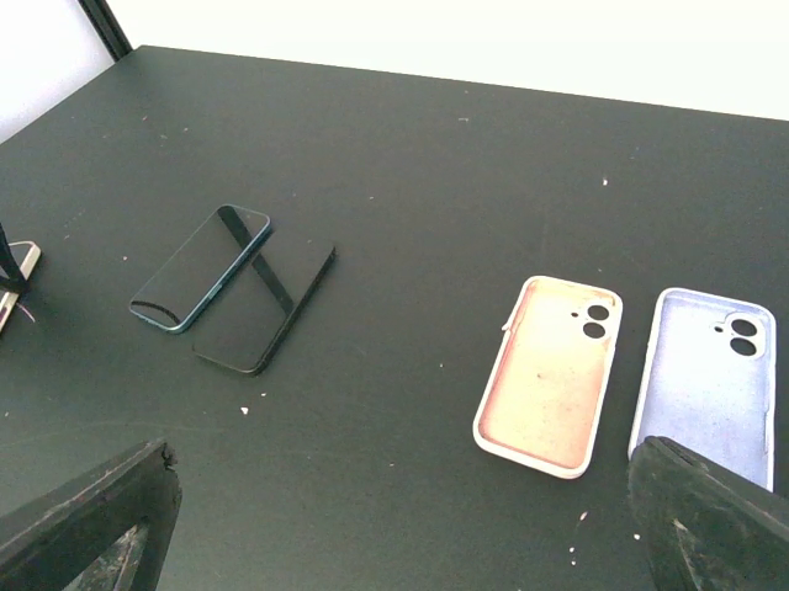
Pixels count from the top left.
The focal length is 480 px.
If an object at the centre and the black phone @ column 242, row 331 were listed from left to right, would the black phone @ column 242, row 331 be listed after or before the centre object?
(a) before (b) after
a
To get closer to the black phone @ column 242, row 331, which way should the gripper slide sideways in the camera's view, right or left?
(a) right (b) left
b
Is the horizontal gap from the lavender phone case @ column 708, row 394 to the left edge bigger than half the image width?
(a) no (b) yes
b
